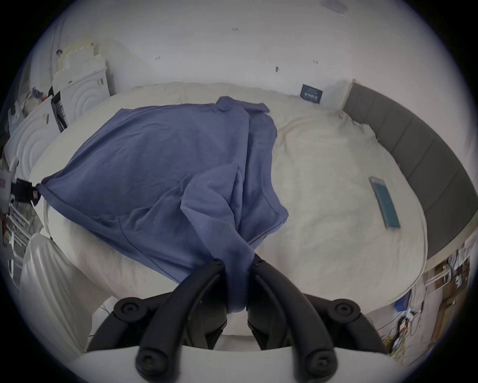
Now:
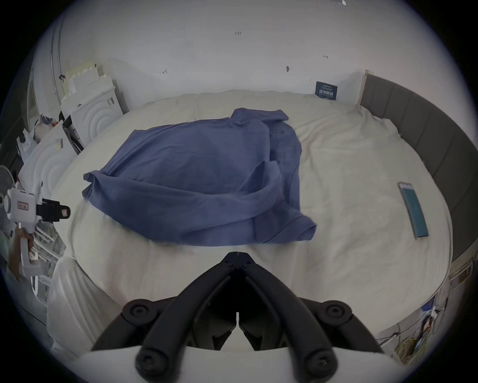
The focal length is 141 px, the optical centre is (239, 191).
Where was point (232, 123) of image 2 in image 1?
[215, 108]
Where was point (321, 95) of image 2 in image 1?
[305, 98]
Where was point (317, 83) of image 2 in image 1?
[303, 86]
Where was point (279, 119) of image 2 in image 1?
[261, 110]
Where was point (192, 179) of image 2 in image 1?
[172, 151]
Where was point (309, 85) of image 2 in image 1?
[295, 87]
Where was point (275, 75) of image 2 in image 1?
[265, 73]
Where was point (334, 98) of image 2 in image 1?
[318, 102]
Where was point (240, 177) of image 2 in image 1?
[217, 151]
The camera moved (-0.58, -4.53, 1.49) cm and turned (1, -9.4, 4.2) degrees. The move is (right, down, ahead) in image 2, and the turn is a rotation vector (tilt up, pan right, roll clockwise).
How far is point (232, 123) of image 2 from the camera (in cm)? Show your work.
In image 1: (215, 108)
Lens distortion: too large to triangulate
Depth by eye ≈ 37.7 cm
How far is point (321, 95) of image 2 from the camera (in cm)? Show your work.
In image 1: (305, 98)
Lens distortion: too large to triangulate
Depth by eye ≈ 78.7 cm
